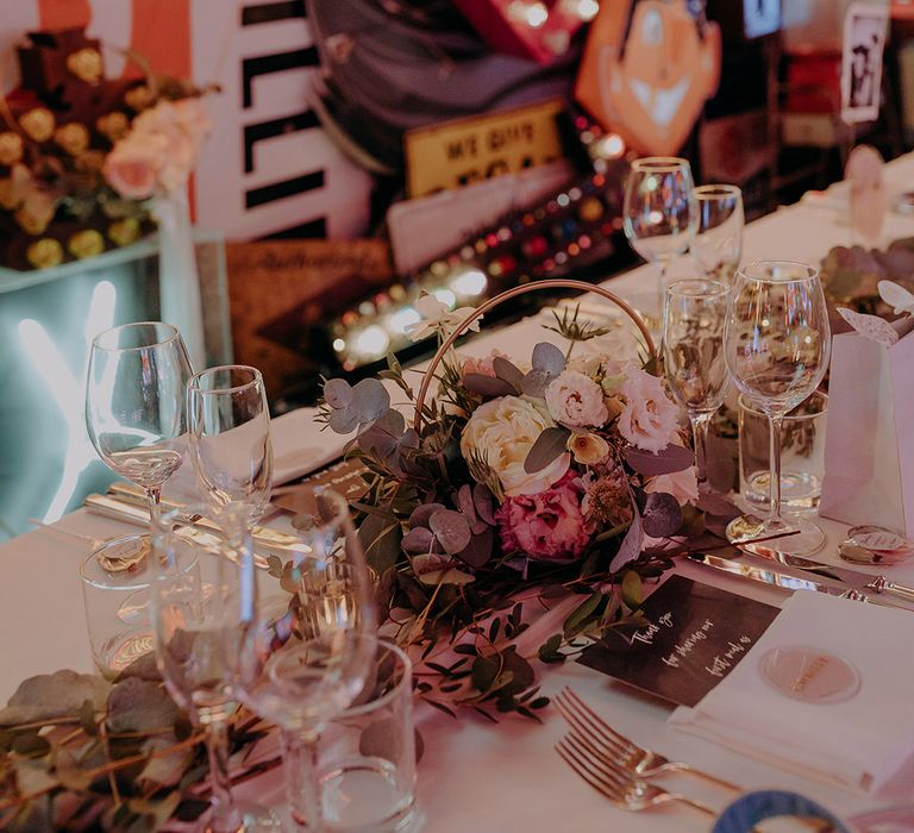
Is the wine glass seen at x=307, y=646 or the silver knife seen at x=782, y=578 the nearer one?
Closer: the wine glass
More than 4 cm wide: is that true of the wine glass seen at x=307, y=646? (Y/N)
Y
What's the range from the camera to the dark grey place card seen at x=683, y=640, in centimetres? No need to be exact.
115 cm or so.
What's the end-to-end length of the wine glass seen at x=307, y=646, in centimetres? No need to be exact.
Maybe 20 cm.
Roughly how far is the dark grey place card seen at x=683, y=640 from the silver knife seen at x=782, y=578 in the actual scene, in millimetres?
About 128 mm.
